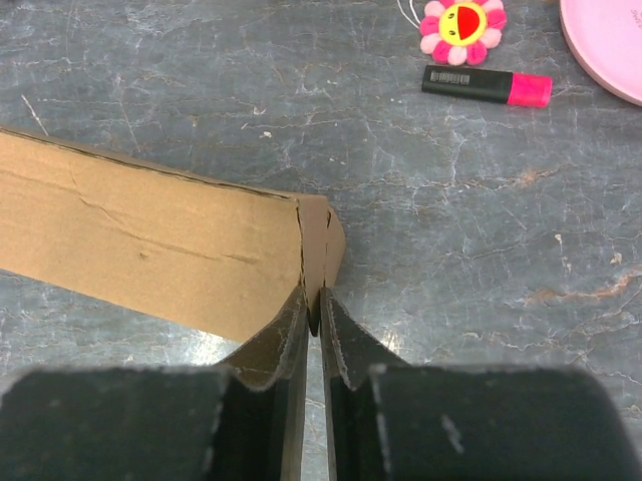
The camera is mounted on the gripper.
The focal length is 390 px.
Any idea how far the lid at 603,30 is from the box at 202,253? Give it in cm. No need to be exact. roughly 39 cm
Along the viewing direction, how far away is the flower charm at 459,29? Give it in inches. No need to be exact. Close to 13 in.
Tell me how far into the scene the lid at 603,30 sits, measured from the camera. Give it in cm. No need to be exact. Close to 34 cm.
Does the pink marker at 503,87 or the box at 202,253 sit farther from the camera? Probably the pink marker.
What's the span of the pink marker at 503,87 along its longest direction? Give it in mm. around 105 mm
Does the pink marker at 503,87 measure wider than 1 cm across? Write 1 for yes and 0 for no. 1
